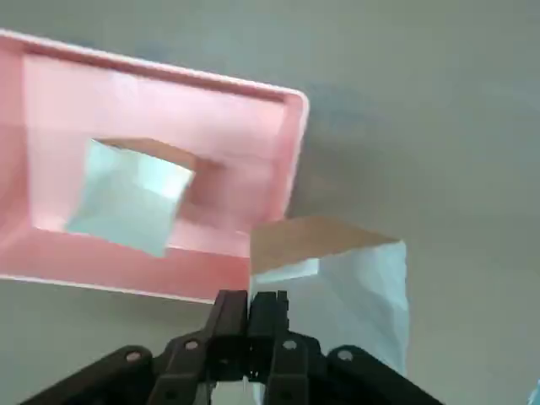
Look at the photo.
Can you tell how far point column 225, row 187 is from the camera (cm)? Around 42.6 centimetres
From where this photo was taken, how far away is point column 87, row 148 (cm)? Around 40.1 centimetres
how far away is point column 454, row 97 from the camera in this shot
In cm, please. Around 40.7 centimetres
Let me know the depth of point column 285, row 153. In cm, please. Around 36.1 centimetres
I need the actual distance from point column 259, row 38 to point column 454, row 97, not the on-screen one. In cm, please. Around 25.2 centimetres
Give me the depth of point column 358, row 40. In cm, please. Around 37.8 centimetres
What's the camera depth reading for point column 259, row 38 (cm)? Around 37.1 centimetres
